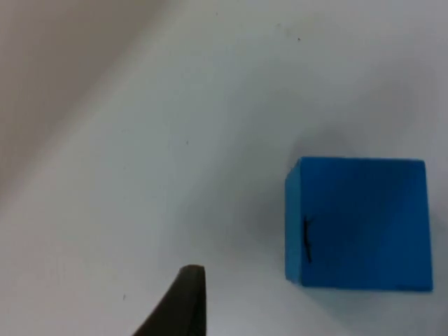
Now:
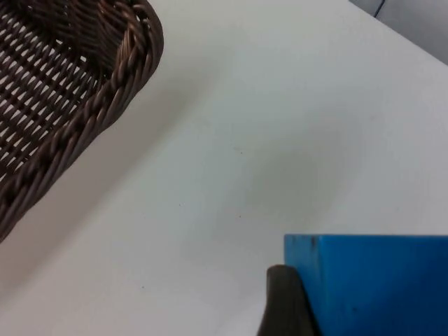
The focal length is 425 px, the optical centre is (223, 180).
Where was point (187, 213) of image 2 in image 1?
[196, 159]
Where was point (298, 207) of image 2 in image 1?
[407, 141]
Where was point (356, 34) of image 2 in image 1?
out of view
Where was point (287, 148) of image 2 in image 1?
[382, 28]
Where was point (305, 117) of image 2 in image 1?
out of view
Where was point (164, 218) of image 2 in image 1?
[152, 169]
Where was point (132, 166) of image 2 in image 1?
[90, 74]
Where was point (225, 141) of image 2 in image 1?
[261, 19]
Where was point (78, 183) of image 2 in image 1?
out of view
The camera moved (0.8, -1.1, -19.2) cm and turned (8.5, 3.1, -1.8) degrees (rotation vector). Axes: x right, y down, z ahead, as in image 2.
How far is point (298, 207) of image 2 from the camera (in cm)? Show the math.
Match in image 1: (407, 141)
Lens distortion: small
Corrected for the turn = (407, 141) rotated by (-8.5, -3.1, 1.8) degrees = (380, 210)
Parallax in x = 380 - 298 = 82 px
Pixels from centre = 380 - 223 = 157 px
Depth = (focal length * move right - pixels from centre * move ahead) / parallax = (425 * 0.8 - 157 * (-19.2)) / 82 = (340 - (-3014.4)) / 82 = 3354.4 / 82 = 40.9 cm
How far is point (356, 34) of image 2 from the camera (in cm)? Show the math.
Match in image 1: out of view, so can't triangulate
Estimated depth: about 48.1 cm
